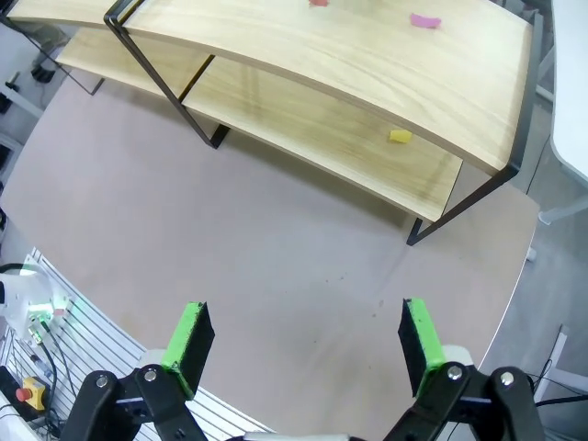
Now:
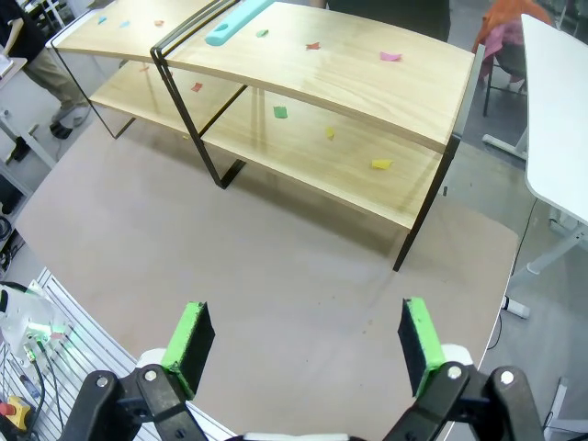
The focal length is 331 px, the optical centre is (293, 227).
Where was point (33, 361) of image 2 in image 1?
[40, 343]
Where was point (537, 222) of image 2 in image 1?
[549, 161]
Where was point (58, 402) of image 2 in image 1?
[70, 378]
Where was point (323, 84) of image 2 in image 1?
[337, 63]
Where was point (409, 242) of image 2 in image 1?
[428, 231]
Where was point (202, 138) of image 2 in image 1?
[183, 102]
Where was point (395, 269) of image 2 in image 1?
[409, 244]
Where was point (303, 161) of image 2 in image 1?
[307, 132]
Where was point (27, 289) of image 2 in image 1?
[23, 266]
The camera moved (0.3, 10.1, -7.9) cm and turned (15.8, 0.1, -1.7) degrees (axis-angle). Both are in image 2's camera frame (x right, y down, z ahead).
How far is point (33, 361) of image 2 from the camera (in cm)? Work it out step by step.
Same point in image 1: (40, 343)
Lens distortion: too large to triangulate
Depth ≈ 63.3 cm
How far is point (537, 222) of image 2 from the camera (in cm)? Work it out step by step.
Same point in image 1: (549, 161)
Lens distortion: too large to triangulate
Depth ≈ 146.6 cm
